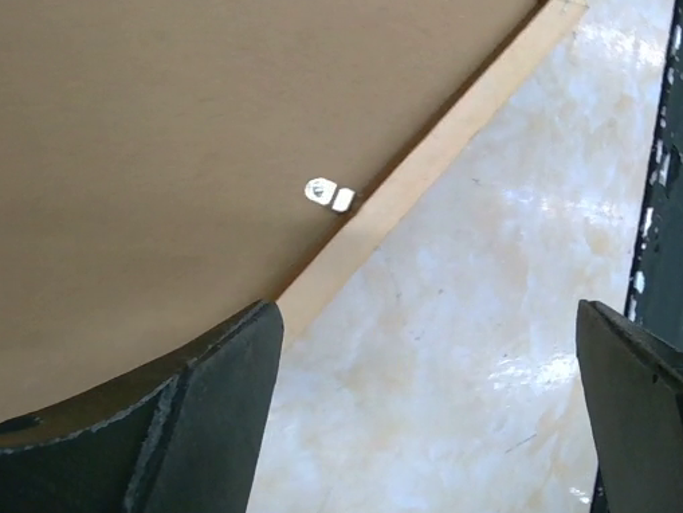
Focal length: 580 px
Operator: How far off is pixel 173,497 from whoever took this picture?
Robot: ~92 millimetres
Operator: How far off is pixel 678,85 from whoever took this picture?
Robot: ~274 millimetres
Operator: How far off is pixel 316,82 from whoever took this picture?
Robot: ~198 millimetres
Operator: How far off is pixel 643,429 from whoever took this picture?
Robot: ~97 millimetres
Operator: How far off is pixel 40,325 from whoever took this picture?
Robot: ~186 millimetres
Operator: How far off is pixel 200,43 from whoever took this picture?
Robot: ~184 millimetres
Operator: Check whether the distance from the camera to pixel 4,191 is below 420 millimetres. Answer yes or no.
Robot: yes
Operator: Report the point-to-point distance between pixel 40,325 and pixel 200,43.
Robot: ~97 millimetres
